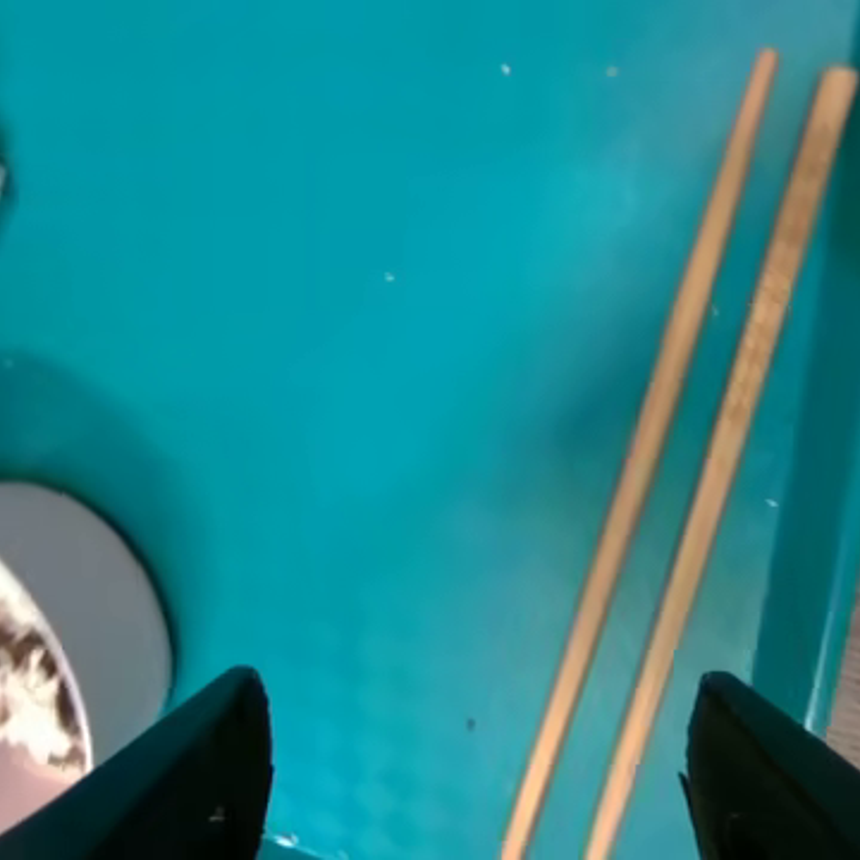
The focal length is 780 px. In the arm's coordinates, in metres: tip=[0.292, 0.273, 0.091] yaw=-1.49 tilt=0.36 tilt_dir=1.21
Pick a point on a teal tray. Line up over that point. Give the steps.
Teal tray: at (295, 321)
Spot straight below the gripper: (612, 466)
Offset right in the image ≈ -0.086 m
Offset up in the image ≈ 0.030 m
Image right, in the arm's axes = (cos(yaw), sin(yaw)) = (cos(-1.49), sin(-1.49)) = (0.081, -0.997)
Image up, in the arm's axes = (-sin(yaw), cos(yaw)) = (0.997, 0.081)
Move = offset right × image right + offset up × image up = -0.086 × (0.081, -0.997) + 0.030 × (0.997, 0.081) = (0.023, 0.088) m
Target = tip + move = (0.292, 0.273) + (0.023, 0.088) = (0.315, 0.361) m
Distance to move = √(0.023² + 0.088²) = 0.091 m
Lined up before moving (within 0.02 m)? 0.091 ≥ 0.02, so no
